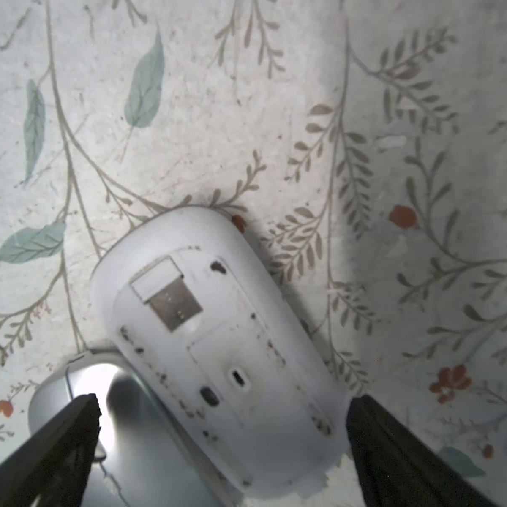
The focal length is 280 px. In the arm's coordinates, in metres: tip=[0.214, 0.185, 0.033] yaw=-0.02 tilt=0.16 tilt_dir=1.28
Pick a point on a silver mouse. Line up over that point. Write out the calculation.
Silver mouse: pixel (137, 440)
Spot straight below the gripper: (228, 404)
Gap right in the image ~ -0.035 m
Gap up in the image ~ -0.023 m
Image right, in the arm's axes = (cos(yaw), sin(yaw)) = (cos(-0.02), sin(-0.02)) = (1.000, -0.020)
Image up, in the arm's axes = (-sin(yaw), cos(yaw)) = (0.020, 1.000)
Move = gap right * image right + gap up * image up = -0.035 * (1.000, -0.020) + (-0.023) * (0.020, 1.000) = (-0.035, -0.022) m
New position = tip + move = (0.214, 0.185) + (-0.035, -0.022) = (0.179, 0.163) m
Distance to move = sqrt((-0.035)**2 + (-0.022)**2) = 0.041 m
Already lined up (within 0.02 m)? 0.041 >= 0.02, so no
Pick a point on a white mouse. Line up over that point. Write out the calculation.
White mouse: pixel (211, 351)
Spot straight below the gripper: (228, 404)
Gap right in the image ~ -0.005 m
Gap up in the image ~ 0.019 m
Image right, in the arm's axes = (cos(yaw), sin(yaw)) = (cos(-0.02), sin(-0.02)) = (1.000, -0.020)
Image up, in the arm's axes = (-sin(yaw), cos(yaw)) = (0.020, 1.000)
Move = gap right * image right + gap up * image up = -0.005 * (1.000, -0.020) + 0.019 * (0.020, 1.000) = (-0.005, 0.019) m
New position = tip + move = (0.214, 0.185) + (-0.005, 0.019) = (0.209, 0.204) m
Distance to move = sqrt((-0.005)**2 + 0.019**2) = 0.01965 m
Already lined up (within 0.02 m)? 0.01965 < 0.02, so yes
